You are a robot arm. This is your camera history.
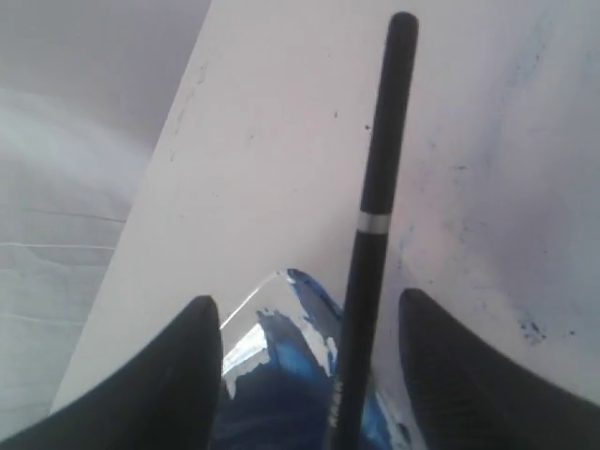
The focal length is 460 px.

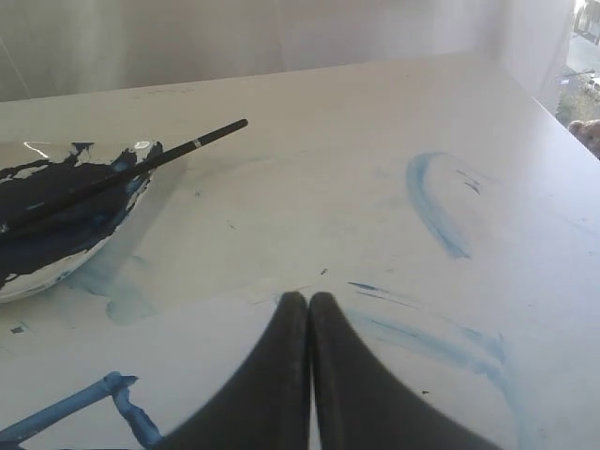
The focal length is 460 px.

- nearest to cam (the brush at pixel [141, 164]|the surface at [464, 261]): the surface at [464, 261]
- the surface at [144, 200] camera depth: 46.1 centimetres
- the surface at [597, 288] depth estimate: 31.7 centimetres
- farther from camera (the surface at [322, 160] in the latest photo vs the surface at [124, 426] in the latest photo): the surface at [322, 160] in the latest photo
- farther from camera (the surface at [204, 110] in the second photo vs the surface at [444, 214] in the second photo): the surface at [204, 110] in the second photo
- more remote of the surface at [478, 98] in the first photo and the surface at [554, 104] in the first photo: the surface at [478, 98] in the first photo
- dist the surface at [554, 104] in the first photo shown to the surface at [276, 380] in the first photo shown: 15.8 centimetres
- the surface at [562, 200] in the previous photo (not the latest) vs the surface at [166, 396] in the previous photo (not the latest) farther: the surface at [562, 200] in the previous photo (not the latest)
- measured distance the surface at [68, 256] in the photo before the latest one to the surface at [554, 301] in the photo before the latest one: 58.6 centimetres
